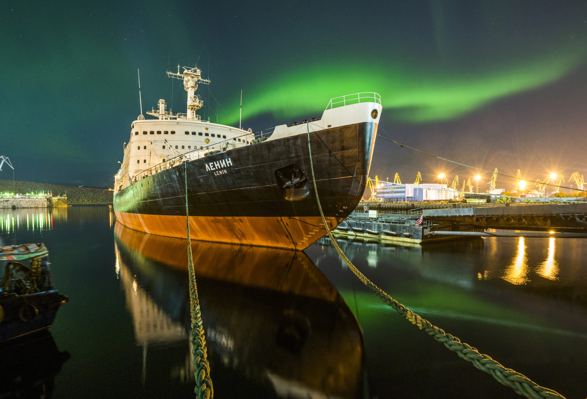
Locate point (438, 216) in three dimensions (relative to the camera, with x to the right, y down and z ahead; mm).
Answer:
(10555, 1254, 20549)

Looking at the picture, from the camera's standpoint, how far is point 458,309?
7278mm

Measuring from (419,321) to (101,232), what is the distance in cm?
3184

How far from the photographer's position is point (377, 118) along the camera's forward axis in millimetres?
9289

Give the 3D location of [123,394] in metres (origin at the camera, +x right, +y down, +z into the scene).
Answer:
(-2.55, 2.91, 3.72)

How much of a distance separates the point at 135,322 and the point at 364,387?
531 centimetres

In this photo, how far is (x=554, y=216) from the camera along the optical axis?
739 inches

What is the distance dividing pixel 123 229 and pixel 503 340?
1170 inches

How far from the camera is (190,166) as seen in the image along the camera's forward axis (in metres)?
12.0

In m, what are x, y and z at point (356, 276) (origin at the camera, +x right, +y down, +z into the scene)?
(2.39, 3.02, 10.52)

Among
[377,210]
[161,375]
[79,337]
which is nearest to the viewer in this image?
[161,375]

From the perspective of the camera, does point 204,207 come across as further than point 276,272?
Yes

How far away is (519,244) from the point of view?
17.5 meters

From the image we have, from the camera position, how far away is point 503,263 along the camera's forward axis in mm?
12467

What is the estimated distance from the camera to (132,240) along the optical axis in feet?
60.2

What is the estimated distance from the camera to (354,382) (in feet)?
13.8

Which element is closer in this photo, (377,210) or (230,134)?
(230,134)

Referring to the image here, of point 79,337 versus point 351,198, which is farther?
point 351,198

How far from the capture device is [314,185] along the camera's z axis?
9.70 m

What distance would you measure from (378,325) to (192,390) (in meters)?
4.15

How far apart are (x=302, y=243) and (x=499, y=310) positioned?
7008 millimetres

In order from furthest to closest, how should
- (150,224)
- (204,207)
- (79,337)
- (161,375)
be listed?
(150,224), (204,207), (79,337), (161,375)

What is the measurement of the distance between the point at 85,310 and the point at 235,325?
4.35m
